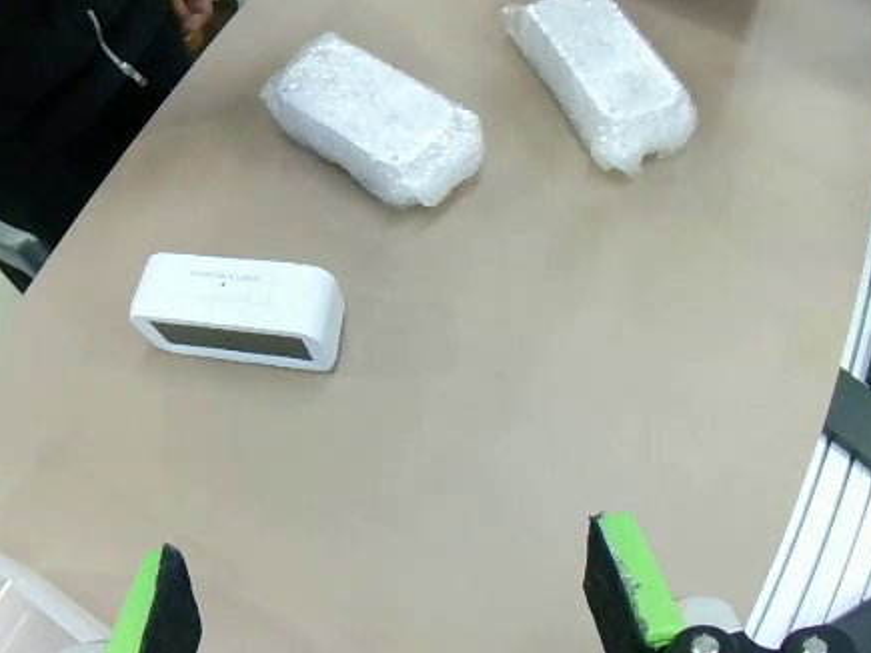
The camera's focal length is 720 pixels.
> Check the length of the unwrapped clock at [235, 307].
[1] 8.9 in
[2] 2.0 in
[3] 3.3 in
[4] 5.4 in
[4] 5.4 in
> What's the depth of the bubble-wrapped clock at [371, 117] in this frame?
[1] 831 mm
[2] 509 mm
[2] 509 mm
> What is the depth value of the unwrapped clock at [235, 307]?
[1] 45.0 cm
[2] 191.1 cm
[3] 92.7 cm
[1] 45.0 cm
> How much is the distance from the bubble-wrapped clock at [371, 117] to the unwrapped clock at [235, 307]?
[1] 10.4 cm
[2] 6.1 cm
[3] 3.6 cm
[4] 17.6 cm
[4] 17.6 cm
